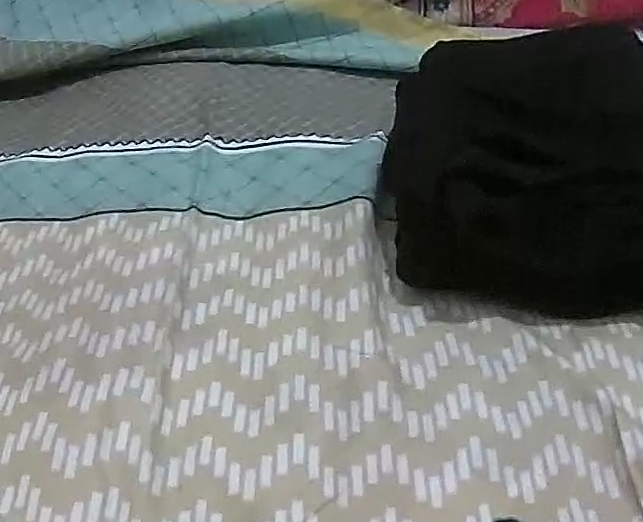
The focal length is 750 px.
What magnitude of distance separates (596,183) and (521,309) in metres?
0.077

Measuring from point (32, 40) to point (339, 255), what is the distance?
14.98 inches

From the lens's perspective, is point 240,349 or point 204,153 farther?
point 204,153

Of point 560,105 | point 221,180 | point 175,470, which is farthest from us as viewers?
point 221,180

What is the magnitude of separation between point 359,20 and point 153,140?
21.2 cm

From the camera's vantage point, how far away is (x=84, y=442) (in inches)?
11.90

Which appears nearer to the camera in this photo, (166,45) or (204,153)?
(204,153)

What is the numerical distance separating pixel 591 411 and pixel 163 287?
22.6 cm

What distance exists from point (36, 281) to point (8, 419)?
11.2 cm

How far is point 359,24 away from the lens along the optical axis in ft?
2.012

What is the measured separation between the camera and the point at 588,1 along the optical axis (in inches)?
25.66

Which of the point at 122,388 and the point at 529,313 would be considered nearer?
the point at 122,388

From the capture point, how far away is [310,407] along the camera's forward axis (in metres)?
0.328

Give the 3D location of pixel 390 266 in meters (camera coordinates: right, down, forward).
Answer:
(0.038, 0.003, 0.410)

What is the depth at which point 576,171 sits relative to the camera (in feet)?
1.180

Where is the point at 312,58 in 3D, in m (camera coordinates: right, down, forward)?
(-0.005, -0.165, 0.595)

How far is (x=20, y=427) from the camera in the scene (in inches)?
12.18

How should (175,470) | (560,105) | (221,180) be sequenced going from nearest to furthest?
(175,470) → (560,105) → (221,180)

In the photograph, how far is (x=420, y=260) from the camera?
0.382m

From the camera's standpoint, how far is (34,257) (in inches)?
16.77

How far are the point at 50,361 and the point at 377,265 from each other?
18.0 centimetres

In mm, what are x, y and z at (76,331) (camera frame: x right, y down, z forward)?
(-123, 34, 362)

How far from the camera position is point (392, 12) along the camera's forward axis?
615 millimetres
